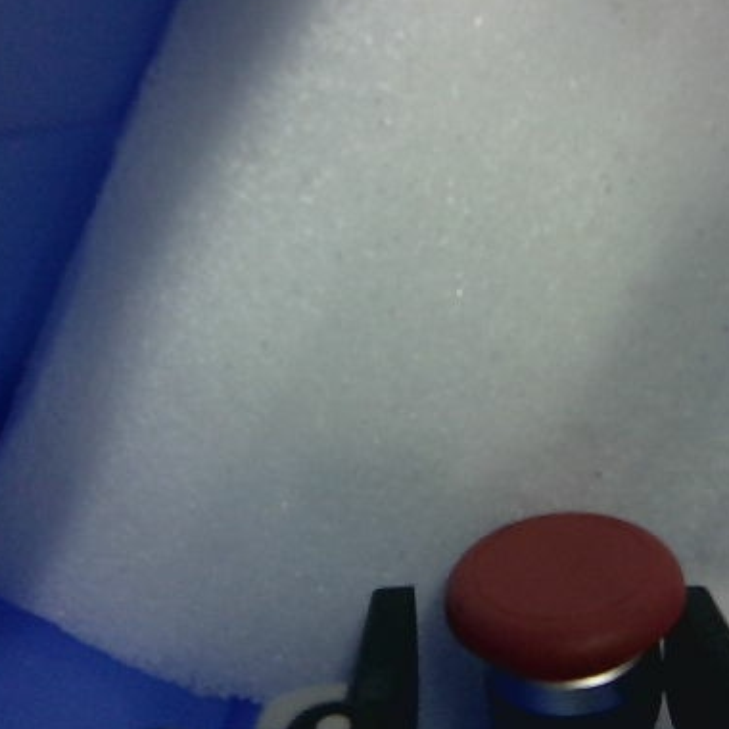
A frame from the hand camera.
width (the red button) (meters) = 0.037
